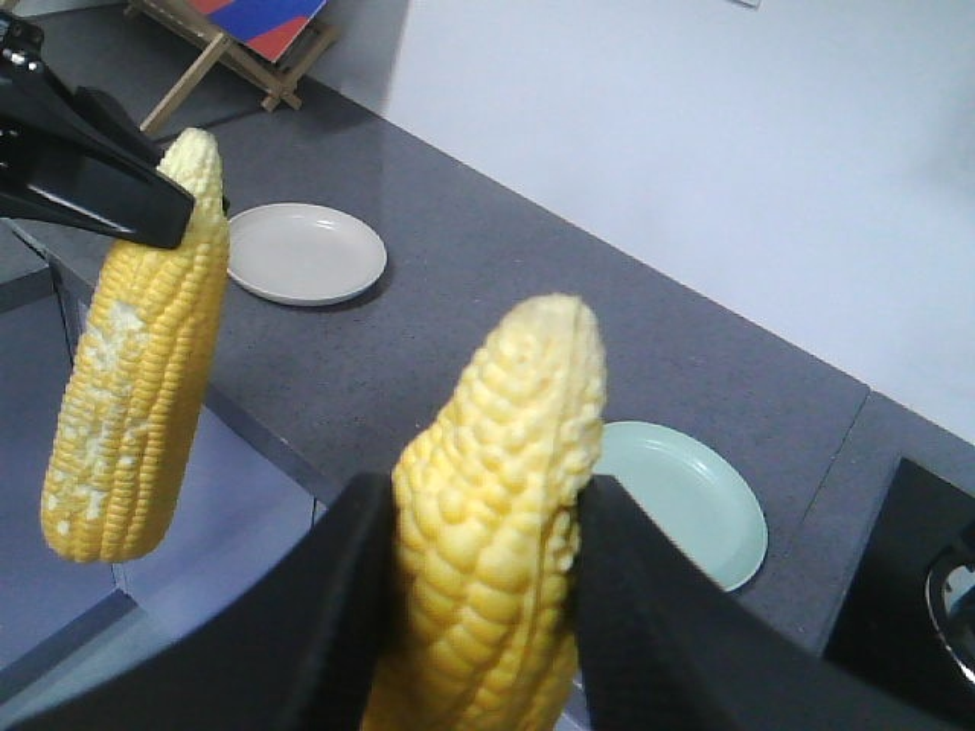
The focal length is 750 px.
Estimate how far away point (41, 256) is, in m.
0.83
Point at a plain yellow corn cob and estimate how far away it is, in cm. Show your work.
Pixel: (133, 396)
Endpoints: (92, 560), (199, 131)
Span in pixels = sqrt((199 - 92)**2 + (560 - 131)**2) = 442 px
Physical span ~ 17.7 cm
Distance from the camera = focal length * physical span / span in pixels = 750 * 17.7 / 442 = 30.0 cm
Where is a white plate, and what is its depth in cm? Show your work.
Pixel: (695, 495)
Endpoints: (614, 424), (762, 560)
Span in pixels = sqrt((762 - 614)**2 + (560 - 424)**2) = 201 px
Physical span ~ 18.6 cm
Distance from the camera = focal length * physical span / span in pixels = 750 * 18.6 / 201 = 69.4 cm
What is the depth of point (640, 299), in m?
1.00
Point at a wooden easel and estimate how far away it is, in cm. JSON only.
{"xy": [276, 79], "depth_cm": 110.9}
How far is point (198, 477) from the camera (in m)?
0.86
